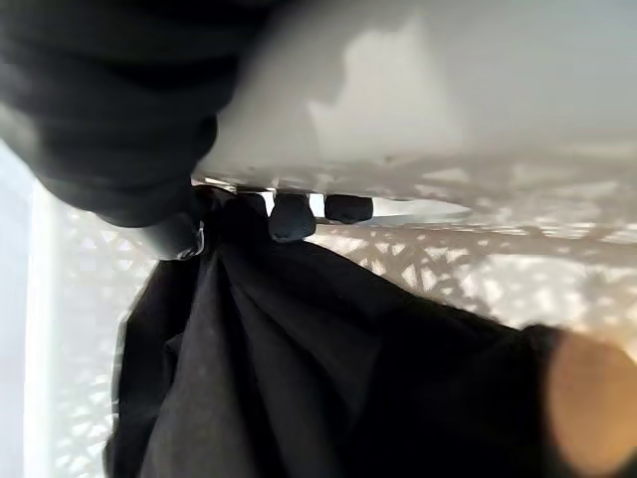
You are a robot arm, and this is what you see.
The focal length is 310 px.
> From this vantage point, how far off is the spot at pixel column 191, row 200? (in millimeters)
90
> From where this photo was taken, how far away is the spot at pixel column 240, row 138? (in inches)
2.9
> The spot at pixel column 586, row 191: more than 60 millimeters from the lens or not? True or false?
true
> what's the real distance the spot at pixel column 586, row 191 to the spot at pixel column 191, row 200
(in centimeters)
11.2
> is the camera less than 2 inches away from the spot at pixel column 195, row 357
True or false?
false
